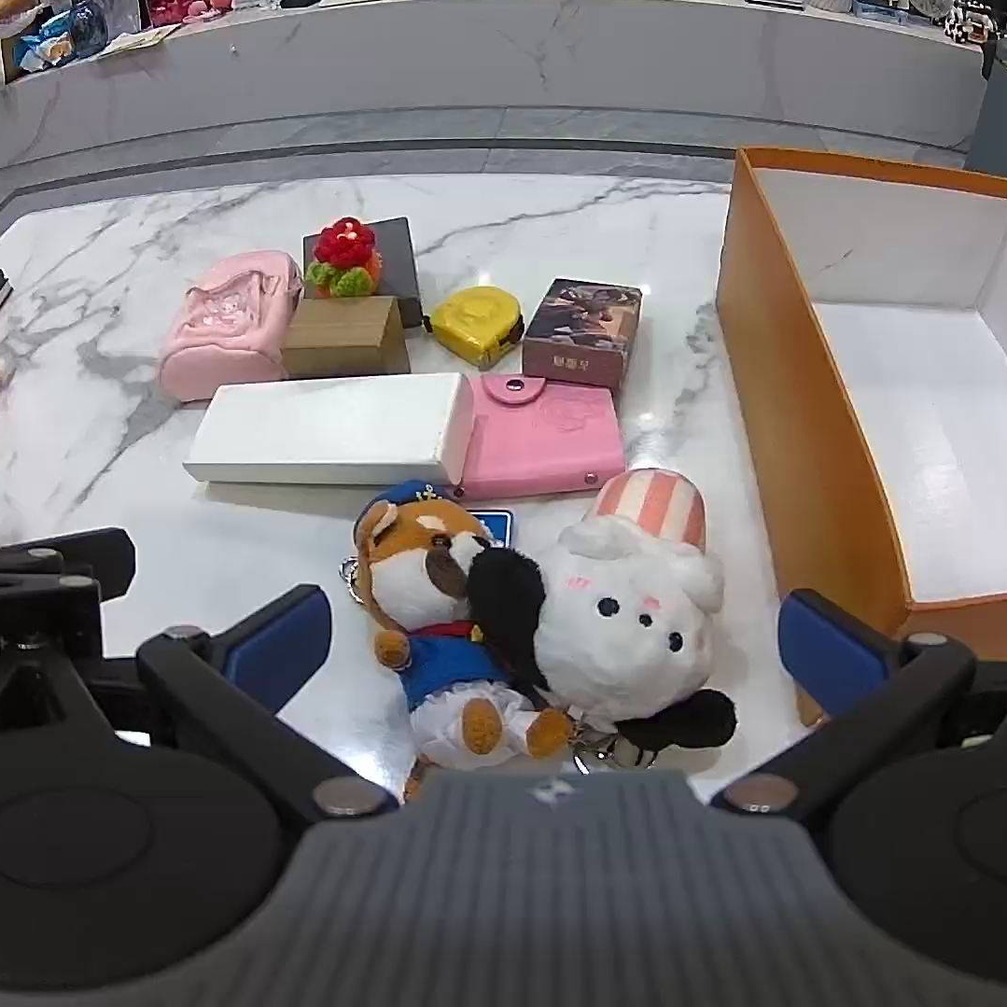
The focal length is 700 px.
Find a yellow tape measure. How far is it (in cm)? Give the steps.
Location: (476, 324)
Opposite edges: (450, 350), (508, 292)
Size in the image = √((508 − 450)² + (350 − 292)²) = 82 px
Real size ≈ 5.3 cm
Distance = focal length × real size ÷ size in the image = 700 × 5.3 ÷ 82 = 45.2 cm
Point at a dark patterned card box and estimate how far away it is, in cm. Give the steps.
Location: (583, 331)
Opposite edges: (528, 324), (634, 343)
Size in the image = √((634 − 528)² + (343 − 324)²) = 108 px
Real size ≈ 5.9 cm
Distance = focal length × real size ÷ size in the image = 700 × 5.9 ÷ 108 = 38.2 cm
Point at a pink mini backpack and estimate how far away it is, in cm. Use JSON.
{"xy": [224, 331], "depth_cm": 38.9}
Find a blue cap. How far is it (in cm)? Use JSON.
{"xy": [408, 493], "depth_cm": 30.0}
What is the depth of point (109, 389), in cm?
41.6
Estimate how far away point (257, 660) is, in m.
0.10
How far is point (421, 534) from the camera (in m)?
0.27
